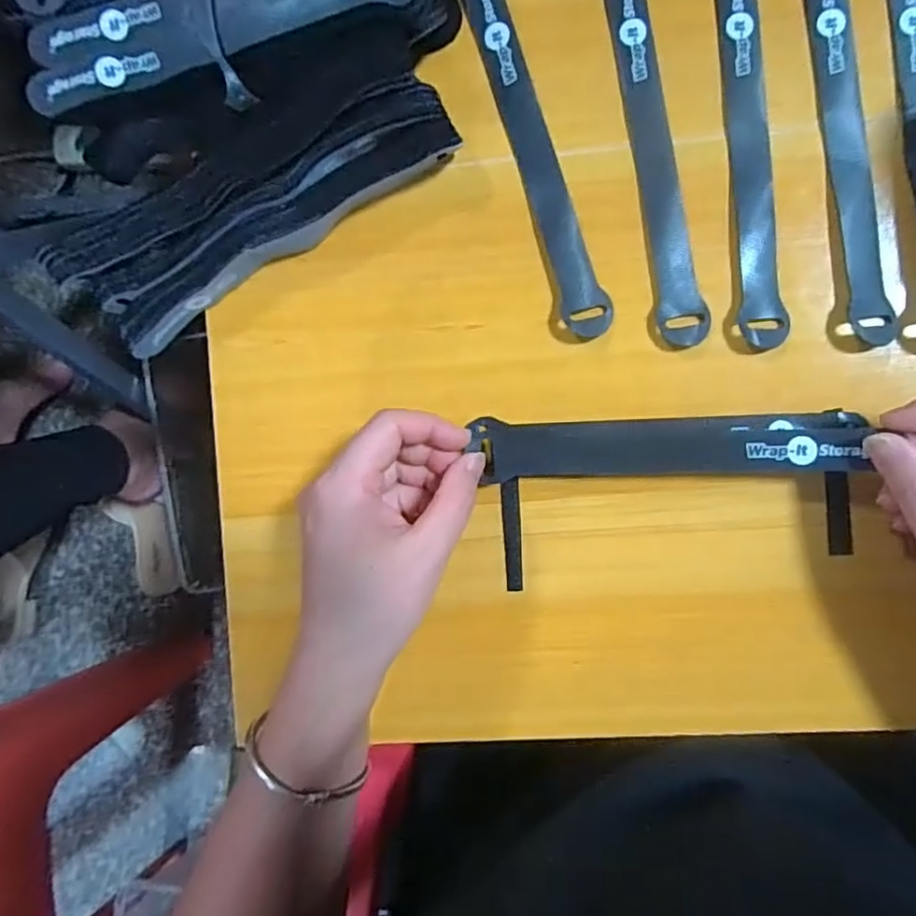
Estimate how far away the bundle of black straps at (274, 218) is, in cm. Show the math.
Edge pixels: (97, 304), (427, 84)
True size: about 20.1 cm
Apparent size = sqrt((427 - 97)^2 + (304 - 84)^2) = 397 px
Focal length: about 610 px
Distance = focal length * true size / apparent size = 610 * 20.1 / 397 = 30.9 cm
